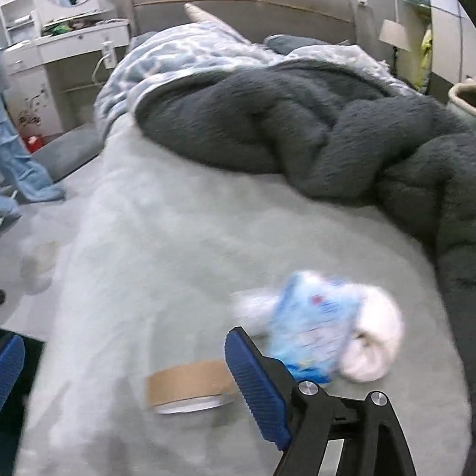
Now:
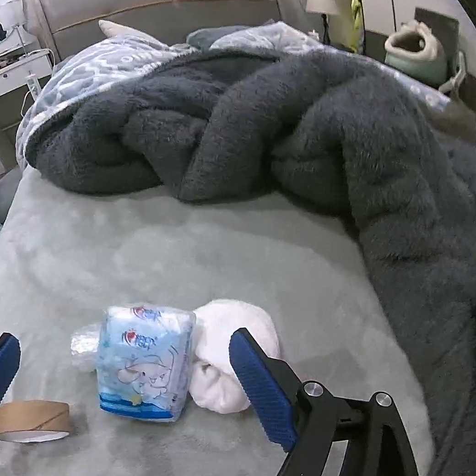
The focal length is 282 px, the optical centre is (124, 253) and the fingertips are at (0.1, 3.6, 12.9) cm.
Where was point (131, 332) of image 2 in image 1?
[317, 297]
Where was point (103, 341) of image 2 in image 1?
[291, 303]
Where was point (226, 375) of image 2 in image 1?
[378, 344]
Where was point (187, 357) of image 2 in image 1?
[351, 326]
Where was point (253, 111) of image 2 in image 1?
[386, 133]
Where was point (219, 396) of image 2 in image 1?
[366, 364]
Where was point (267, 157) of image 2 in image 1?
[379, 174]
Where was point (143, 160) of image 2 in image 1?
[271, 146]
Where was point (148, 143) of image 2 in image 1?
[288, 131]
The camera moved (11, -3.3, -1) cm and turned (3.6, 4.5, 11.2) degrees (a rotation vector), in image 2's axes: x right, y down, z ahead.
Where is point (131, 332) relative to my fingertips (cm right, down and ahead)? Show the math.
In image 1: (317, 297)
Lens distortion: too large to triangulate
Depth by eye ≈ 16.3 cm
Right of the camera = (x - centre x) × depth / focal length = (131 - 124) × 16.3 / 282 = 0.4 cm
Down from the camera = (y - centre y) × depth / focal length = (332 - 253) × 16.3 / 282 = 4.6 cm
Offset = (right, down, depth) - fingertips = (0.4, 4.6, 16.3) - (0.1, 3.6, 12.9) = (0.3, 1.0, 3.4) cm
Between the fingers? no
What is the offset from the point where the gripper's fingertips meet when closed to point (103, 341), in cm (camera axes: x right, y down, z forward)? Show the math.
In image 1: (291, 303)
Lens distortion: too large to triangulate
Depth by eye ≈ 16.8 cm
Right of the camera ≈ -1.3 cm
Down from the camera ≈ 5.5 cm
Offset = (right, down, depth) - fingertips = (-1.3, 5.5, 16.8) - (0.1, 3.6, 12.9) = (-1.4, 1.9, 3.9) cm
Between the fingers? no
